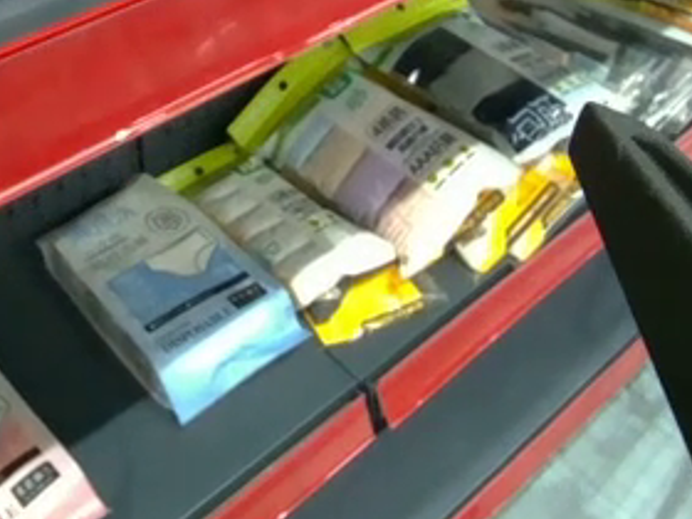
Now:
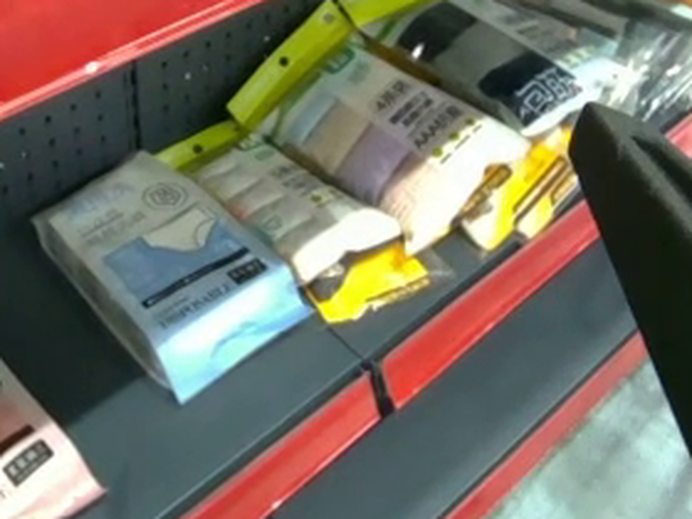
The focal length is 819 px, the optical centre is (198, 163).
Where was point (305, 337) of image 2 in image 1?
[303, 359]
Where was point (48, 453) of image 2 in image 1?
[54, 474]
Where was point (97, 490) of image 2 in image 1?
[101, 510]
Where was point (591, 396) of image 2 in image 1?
[588, 406]
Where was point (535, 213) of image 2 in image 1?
[527, 236]
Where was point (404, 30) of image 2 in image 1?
[400, 56]
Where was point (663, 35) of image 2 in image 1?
[653, 60]
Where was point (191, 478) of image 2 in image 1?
[193, 497]
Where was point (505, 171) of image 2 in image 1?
[498, 196]
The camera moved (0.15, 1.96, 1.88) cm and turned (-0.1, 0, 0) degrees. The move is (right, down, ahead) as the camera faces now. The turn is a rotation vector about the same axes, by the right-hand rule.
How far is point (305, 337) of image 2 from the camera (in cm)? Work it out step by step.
Same point in image 1: (303, 359)
Lens distortion: small
Corrected for the turn = (303, 359) rotated by (0.1, 0, 0) degrees = (303, 357)
Parallax in y = 357 − 337 = 20 px
Pixels from centre = 357 − 163 = 194 px
Depth = (focal length × move down − pixels from centre × move ahead) ÷ parallax = (819 × 1.96 − 194 × 1.88) ÷ 20 = (1605.24 − 364.72) ÷ 20 = 1240.52 ÷ 20 = 62.0 cm
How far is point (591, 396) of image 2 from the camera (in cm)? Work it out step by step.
Same point in image 1: (588, 406)
Lens distortion: small
Corrected for the turn = (588, 406) rotated by (0.1, 0, 0) degrees = (588, 404)
Parallax in y = 404 − 396 = 8 px, too small to triangulate
Estimated depth ≈ 103.1 cm
